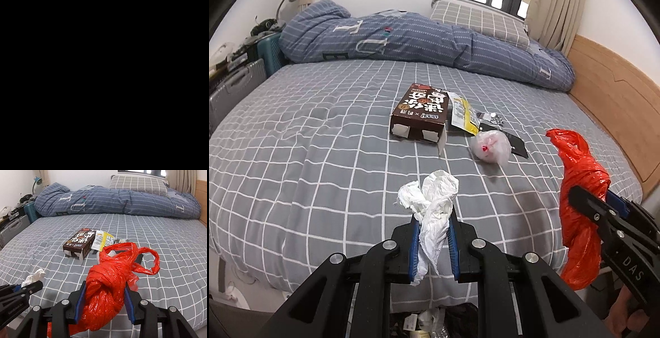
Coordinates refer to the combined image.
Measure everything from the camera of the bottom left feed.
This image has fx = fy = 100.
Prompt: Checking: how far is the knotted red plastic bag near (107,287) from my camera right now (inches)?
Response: about 3.8 inches

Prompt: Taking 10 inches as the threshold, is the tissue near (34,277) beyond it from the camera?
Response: no

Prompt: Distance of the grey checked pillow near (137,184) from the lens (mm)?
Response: about 792 millimeters

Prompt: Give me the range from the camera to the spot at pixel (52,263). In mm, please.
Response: about 340 millimeters

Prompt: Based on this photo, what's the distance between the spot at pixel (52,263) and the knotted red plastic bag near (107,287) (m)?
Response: about 0.315 meters

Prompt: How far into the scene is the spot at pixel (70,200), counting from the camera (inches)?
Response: about 32.0 inches

